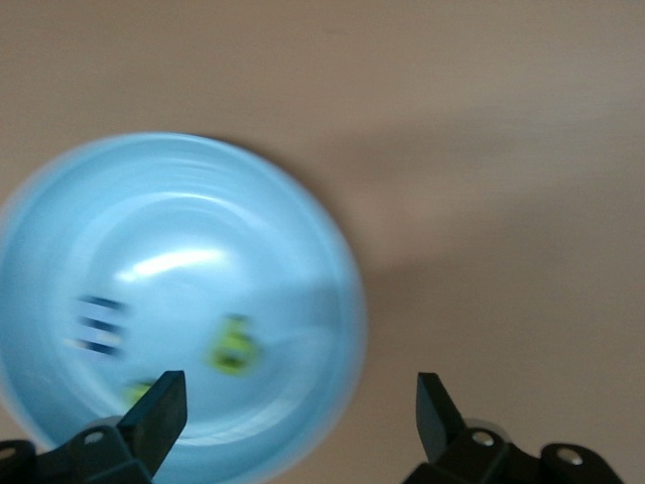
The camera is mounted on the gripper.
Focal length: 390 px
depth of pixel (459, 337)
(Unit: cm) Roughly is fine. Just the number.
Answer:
24
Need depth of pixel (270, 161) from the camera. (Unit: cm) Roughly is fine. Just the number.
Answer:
22
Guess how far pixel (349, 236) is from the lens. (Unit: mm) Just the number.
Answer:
227
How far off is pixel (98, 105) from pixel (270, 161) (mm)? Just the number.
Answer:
102
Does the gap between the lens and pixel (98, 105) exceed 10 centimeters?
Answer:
Yep
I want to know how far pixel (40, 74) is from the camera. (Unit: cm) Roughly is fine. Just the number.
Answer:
22
